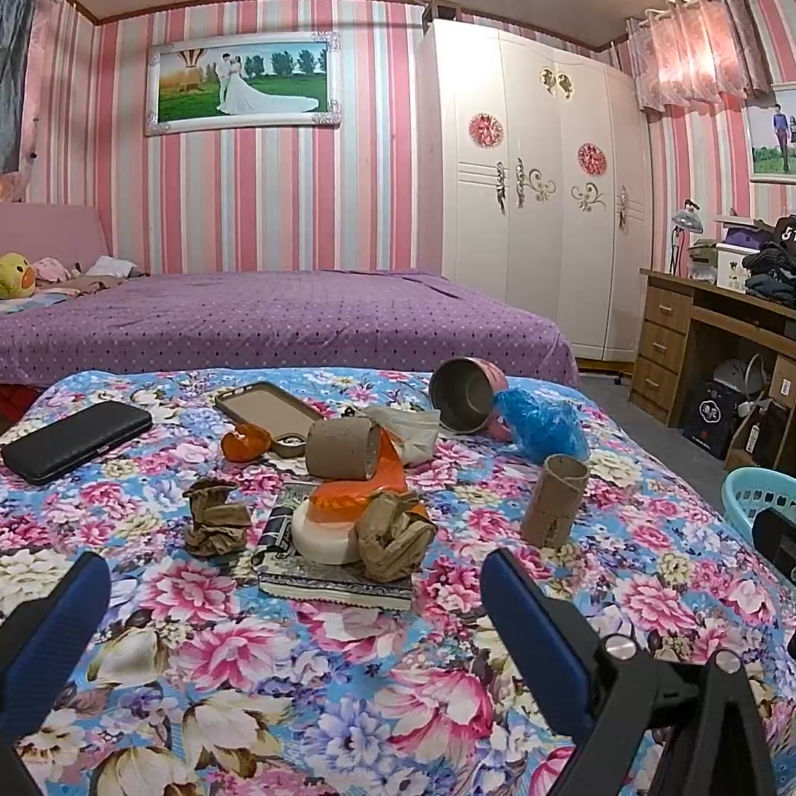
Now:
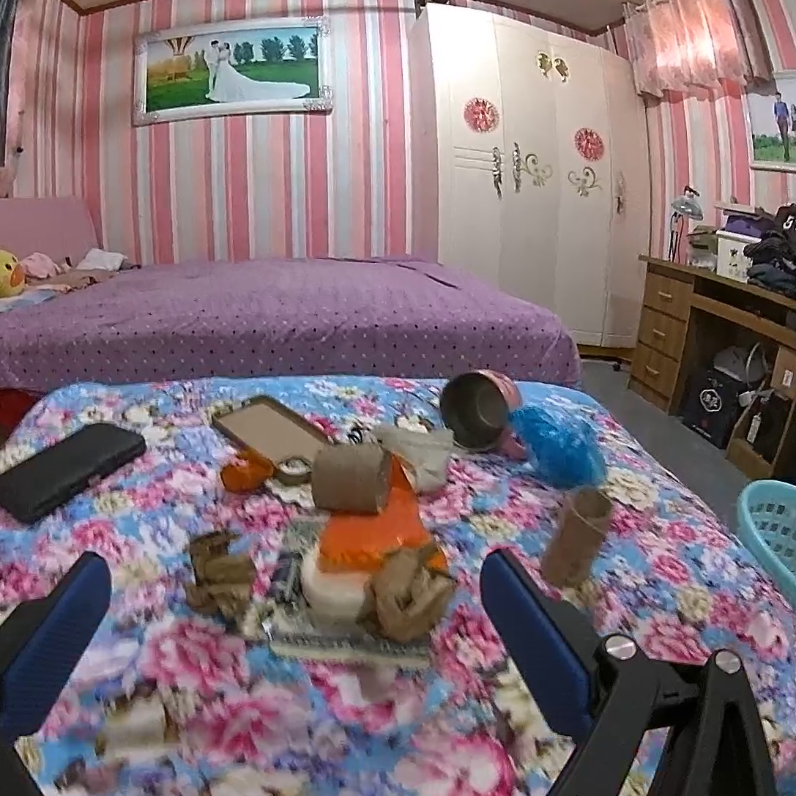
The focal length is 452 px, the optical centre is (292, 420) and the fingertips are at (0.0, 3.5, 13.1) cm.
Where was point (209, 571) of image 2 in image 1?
[206, 517]
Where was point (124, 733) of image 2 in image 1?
[117, 659]
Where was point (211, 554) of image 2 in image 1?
[210, 500]
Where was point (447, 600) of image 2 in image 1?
[425, 542]
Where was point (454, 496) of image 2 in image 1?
[440, 469]
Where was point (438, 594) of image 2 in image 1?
[416, 535]
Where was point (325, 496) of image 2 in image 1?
[318, 465]
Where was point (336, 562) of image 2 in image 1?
[323, 507]
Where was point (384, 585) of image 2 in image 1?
[366, 525]
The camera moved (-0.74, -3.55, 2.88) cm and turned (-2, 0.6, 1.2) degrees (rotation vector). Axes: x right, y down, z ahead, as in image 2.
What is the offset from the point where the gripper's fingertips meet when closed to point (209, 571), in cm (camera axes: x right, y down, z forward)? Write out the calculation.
Same point in image 1: (206, 517)
Lens distortion: too large to triangulate
Depth by eye: about 24.7 cm
Right of the camera: about -4.8 cm
Down from the camera: about 8.7 cm
From the fingertips = (right, down, depth) - fingertips = (-4.8, 8.7, 24.7) - (0.0, 3.5, 13.1) = (-4.8, 5.2, 11.6) cm
Is that point where the fingertips would close? no
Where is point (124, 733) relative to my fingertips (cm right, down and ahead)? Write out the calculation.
Same point in image 1: (117, 659)
Lens distortion: too large to triangulate
Depth by eye: about 17.0 cm
Right of the camera: about -8.2 cm
Down from the camera: about 15.3 cm
From the fingertips = (right, down, depth) - fingertips = (-8.2, 15.3, 17.0) - (0.0, 3.5, 13.1) = (-8.2, 11.8, 3.9) cm
Is that point where the fingertips would close? no
